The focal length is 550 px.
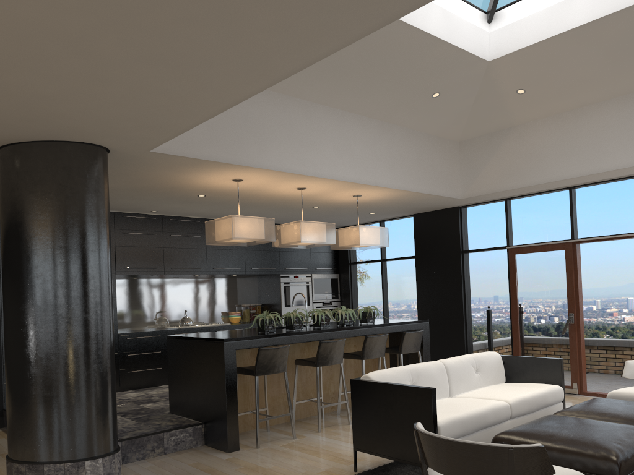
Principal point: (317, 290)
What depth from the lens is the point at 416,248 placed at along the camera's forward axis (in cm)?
905

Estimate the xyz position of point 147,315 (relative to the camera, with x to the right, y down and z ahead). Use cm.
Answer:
(-267, 41, 858)

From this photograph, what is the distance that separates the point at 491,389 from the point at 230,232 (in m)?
2.98

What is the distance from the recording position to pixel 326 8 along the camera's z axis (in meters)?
2.49

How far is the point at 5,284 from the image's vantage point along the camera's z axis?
173 inches

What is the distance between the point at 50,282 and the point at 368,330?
3469 mm

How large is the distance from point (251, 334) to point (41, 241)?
2.11m

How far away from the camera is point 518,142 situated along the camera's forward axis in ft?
23.3

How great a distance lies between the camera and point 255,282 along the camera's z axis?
997 cm

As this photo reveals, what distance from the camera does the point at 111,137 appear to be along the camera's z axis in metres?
4.28

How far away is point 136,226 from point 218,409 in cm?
369

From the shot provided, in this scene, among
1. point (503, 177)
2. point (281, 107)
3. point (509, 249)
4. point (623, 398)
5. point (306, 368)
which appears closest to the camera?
point (623, 398)

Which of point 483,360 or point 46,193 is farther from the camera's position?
point 483,360

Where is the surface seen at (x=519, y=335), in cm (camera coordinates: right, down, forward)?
(286, 65, 774)

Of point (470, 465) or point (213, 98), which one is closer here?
point (470, 465)

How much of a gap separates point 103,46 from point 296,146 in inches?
124

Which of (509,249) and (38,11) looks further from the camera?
(509,249)

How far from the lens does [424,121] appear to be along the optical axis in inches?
275

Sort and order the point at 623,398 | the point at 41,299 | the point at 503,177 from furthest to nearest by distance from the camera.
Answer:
the point at 503,177 > the point at 623,398 > the point at 41,299

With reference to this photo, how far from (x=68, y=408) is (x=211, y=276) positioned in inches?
206

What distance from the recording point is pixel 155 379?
311 inches

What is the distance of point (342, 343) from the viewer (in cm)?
596

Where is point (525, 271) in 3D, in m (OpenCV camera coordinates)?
(2.92, -0.25, 7.65)
